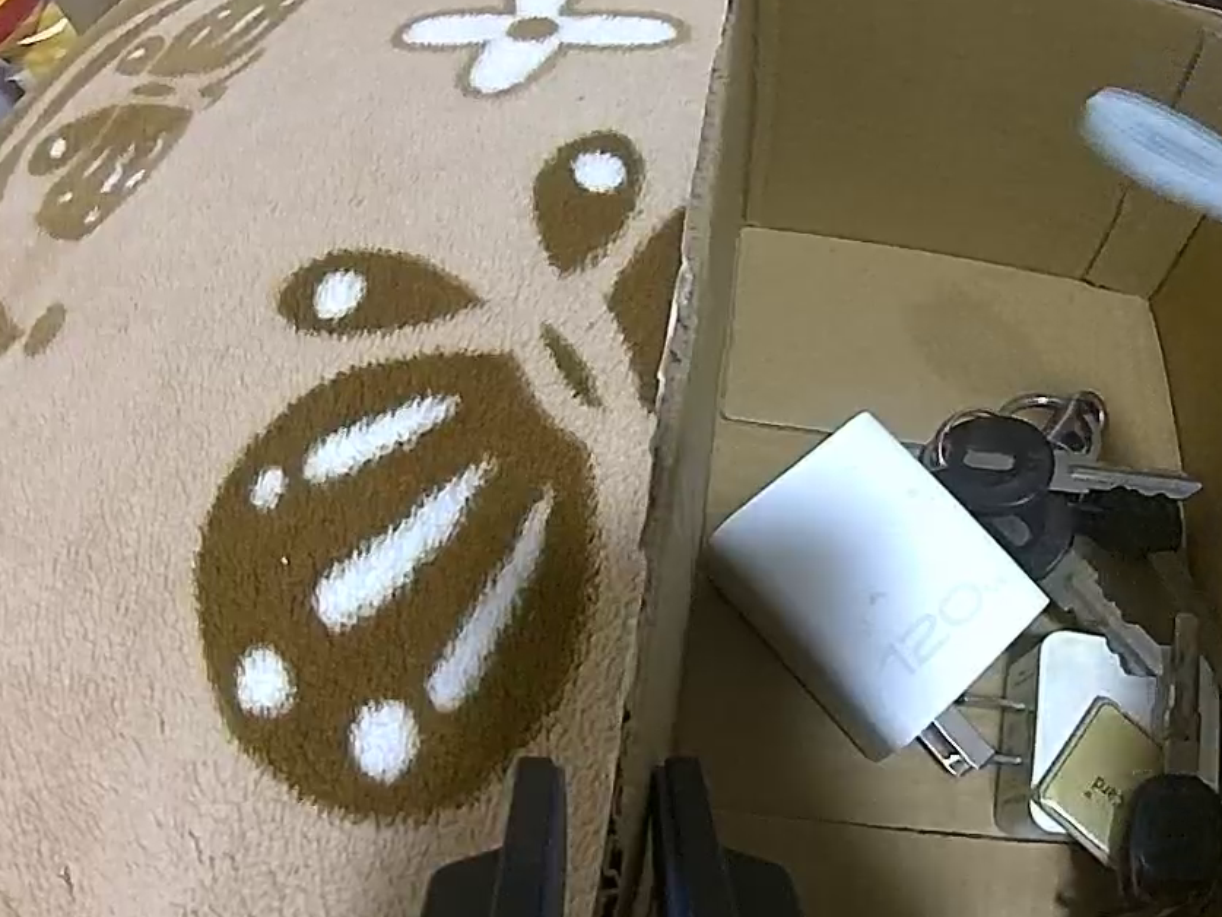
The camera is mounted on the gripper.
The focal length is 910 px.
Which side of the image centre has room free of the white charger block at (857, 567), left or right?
left
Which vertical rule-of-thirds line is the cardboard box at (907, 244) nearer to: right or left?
right
